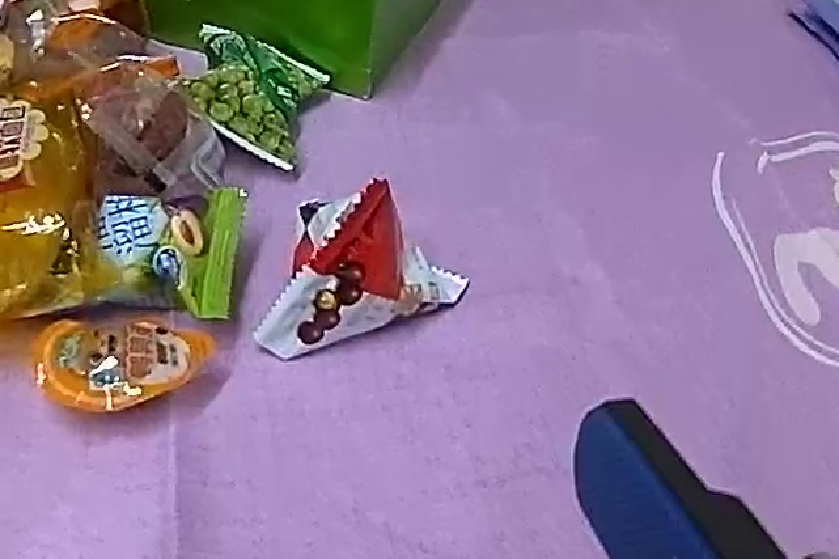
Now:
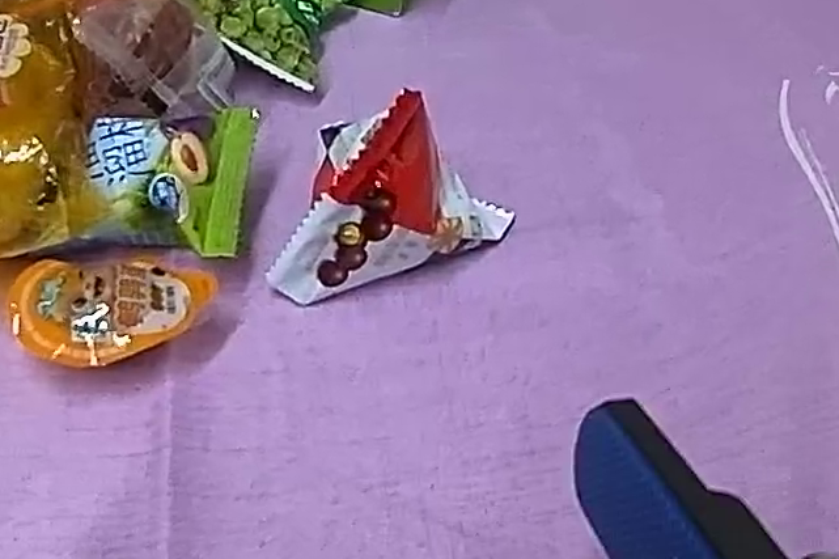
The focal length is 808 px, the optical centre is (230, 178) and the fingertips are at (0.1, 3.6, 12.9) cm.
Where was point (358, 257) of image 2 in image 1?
[332, 318]
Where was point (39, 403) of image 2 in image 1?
[60, 443]
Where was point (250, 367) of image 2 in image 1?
[241, 412]
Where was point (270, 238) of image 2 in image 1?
[255, 302]
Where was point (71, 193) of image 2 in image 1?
[85, 262]
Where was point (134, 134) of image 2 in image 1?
[138, 211]
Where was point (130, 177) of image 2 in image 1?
[136, 249]
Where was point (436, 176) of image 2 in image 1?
[400, 250]
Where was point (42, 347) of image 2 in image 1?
[63, 395]
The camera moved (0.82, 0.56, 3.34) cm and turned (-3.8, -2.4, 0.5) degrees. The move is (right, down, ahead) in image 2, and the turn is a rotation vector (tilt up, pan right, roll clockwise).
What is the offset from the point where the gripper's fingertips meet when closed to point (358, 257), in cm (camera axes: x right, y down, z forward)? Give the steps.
In image 1: (332, 318)
Lens distortion: small
Corrected for the turn = (332, 318) rotated by (3.8, 2.4, -0.5) degrees = (366, 263)
Disparity in x = 366 - 358 = 8 px, too small to triangulate
Depth by eye ≈ 19.9 cm
Right of the camera = (x - centre x) * depth / focal length = (358 - 230) * 19.9 / 808 = 3.2 cm
Down from the camera = (y - centre y) * depth / focal length = (257 - 178) * 19.9 / 808 = 1.9 cm
From the fingertips = (right, down, depth) - fingertips = (3.2, 1.9, 19.9) - (0.1, 3.6, 12.9) = (3.1, -1.7, 7.0) cm
Between the fingers? no
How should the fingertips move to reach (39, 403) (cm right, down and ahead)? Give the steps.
In image 1: (60, 443)
Lens distortion: large, but it has little effect on this depth
Corrected for the turn = (60, 443) rotated by (3.8, 2.4, -0.5) degrees = (100, 384)
Disparity in x = 100 - 39 = 61 px
Pixels from centre = 100 - 230 = -130 px
Depth = (focal length * move right - pixels from centre * move ahead) / disparity = (808 * 0.82 - (-130) * 3.34) / 61 = (662.56 - (-434.2)) / 61 = 1096.76 / 61 = 18.0 cm
Right of the camera ≈ -4.5 cm
Down from the camera ≈ 5.3 cm
From the fingertips = (right, down, depth) - fingertips = (-4.5, 5.3, 18.0) - (0.1, 3.6, 12.9) = (-4.6, 1.7, 5.1) cm
Between the fingers? no
